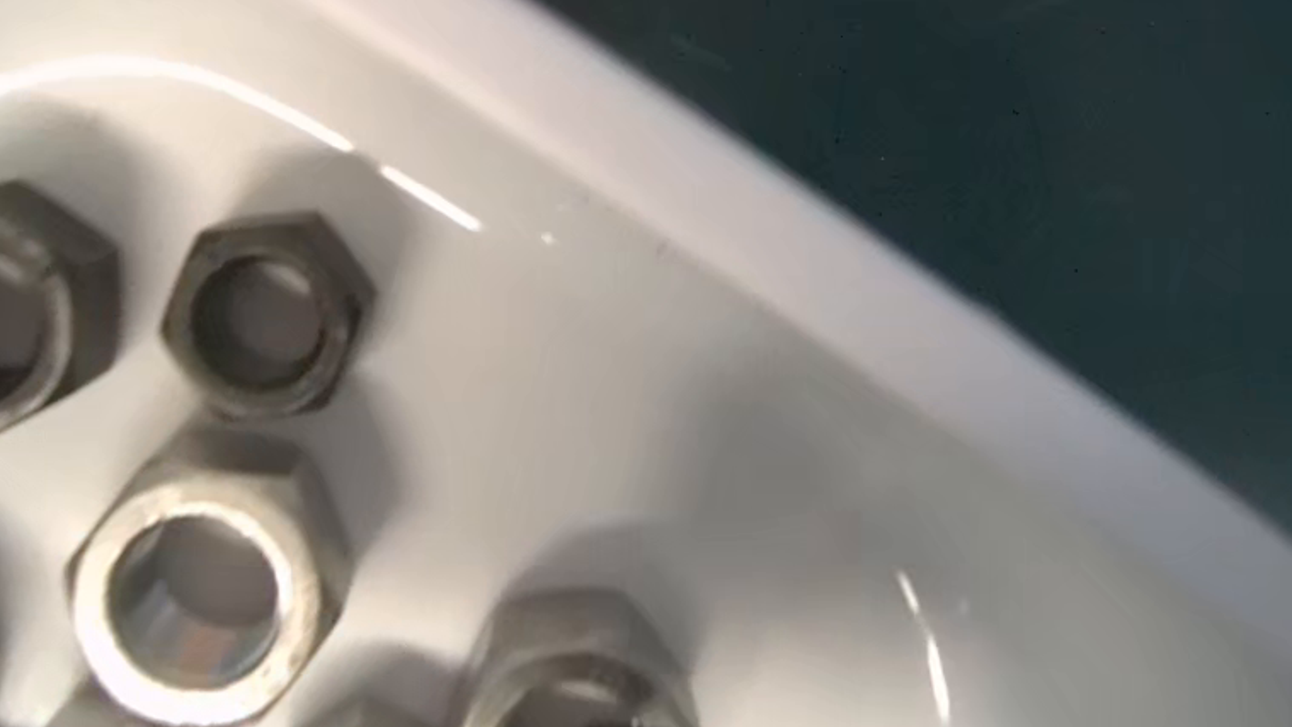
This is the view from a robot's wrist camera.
To get the dull black nut located at column 276, row 290 out of the picture by the shortest sideways route, do I slide it left or right?
Left
If the robot was trying to centre the dull black nut located at column 276, row 290, did its aim overshoot to the right?
Yes
